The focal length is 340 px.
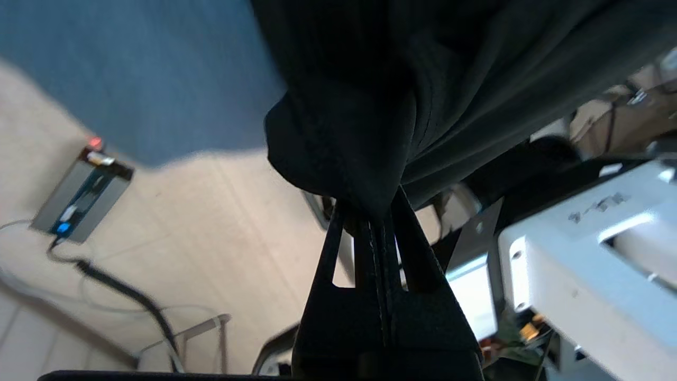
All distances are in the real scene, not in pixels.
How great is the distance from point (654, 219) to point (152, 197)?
0.881 m

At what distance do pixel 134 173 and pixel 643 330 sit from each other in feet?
2.753

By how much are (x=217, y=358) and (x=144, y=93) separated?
133.0 centimetres

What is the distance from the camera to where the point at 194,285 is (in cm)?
102.5

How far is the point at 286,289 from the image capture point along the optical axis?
1.165 meters

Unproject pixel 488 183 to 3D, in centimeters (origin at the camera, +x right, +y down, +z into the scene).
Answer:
(20.3, -1.5, 45.9)

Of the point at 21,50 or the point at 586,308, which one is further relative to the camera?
the point at 586,308

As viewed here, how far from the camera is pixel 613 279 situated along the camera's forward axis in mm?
293

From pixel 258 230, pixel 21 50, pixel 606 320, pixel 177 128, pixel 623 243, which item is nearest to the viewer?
pixel 21 50

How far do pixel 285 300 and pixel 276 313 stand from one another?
0.236 feet

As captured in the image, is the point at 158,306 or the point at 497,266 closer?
the point at 497,266

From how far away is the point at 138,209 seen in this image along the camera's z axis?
2.669 ft

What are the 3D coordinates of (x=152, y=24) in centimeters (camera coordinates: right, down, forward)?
(-6.4, -5.9, 11.8)

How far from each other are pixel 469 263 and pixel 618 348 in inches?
5.41

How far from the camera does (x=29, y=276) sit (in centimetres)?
82.8

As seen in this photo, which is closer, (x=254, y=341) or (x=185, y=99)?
(x=185, y=99)

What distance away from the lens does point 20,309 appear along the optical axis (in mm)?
829

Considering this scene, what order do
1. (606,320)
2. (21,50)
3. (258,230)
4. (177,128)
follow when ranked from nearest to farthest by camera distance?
1. (21,50)
2. (177,128)
3. (606,320)
4. (258,230)

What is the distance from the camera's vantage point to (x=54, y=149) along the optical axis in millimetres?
675

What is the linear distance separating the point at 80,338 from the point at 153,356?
0.747ft

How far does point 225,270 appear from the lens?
1.022 metres

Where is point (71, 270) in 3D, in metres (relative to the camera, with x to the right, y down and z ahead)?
(-0.665, 0.188, 0.852)

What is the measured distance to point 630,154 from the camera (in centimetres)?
38.6
